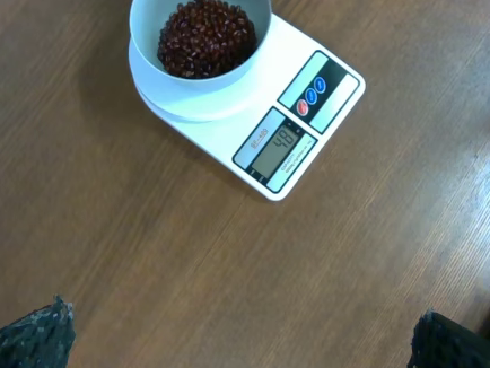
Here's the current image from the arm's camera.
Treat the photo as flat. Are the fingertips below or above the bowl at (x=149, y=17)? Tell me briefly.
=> The fingertips appear below the bowl at (x=149, y=17) in the photo.
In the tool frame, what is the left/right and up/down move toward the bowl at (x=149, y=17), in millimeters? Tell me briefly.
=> Go 90 millimeters to the left and 75 millimeters up.
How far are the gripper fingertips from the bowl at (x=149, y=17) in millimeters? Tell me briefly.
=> Estimated at 322 millimeters.
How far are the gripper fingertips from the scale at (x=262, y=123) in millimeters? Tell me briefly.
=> Estimated at 281 millimeters.
